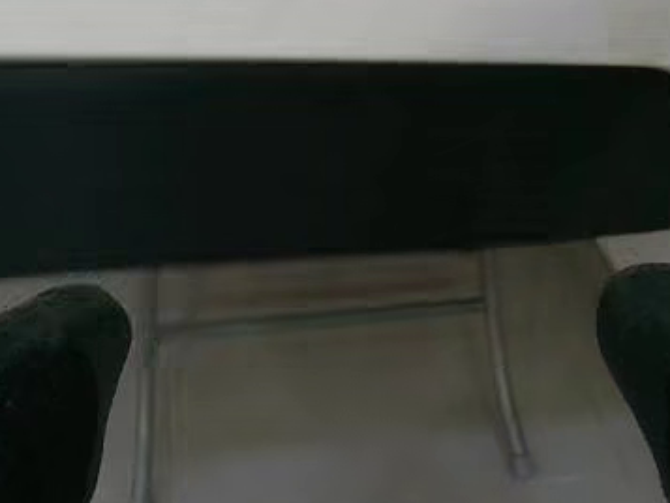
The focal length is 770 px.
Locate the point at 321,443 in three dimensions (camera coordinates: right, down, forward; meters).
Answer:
(-0.016, 0.223, 0.899)

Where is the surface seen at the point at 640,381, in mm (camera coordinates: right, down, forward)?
(35, 15, 90)

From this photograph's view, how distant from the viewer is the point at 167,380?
3.059 feet

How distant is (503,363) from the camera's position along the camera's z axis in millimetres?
968

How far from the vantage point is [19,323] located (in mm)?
81

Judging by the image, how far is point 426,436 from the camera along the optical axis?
911 mm

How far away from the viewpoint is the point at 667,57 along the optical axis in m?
0.286

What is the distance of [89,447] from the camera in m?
0.083

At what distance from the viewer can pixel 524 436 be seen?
91.8 centimetres

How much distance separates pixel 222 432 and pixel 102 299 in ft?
2.738

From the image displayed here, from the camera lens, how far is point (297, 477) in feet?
2.869

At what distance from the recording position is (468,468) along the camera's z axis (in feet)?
2.923

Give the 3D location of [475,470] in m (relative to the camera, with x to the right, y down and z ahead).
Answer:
(0.161, 0.250, 0.892)

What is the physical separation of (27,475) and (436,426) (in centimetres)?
88.3
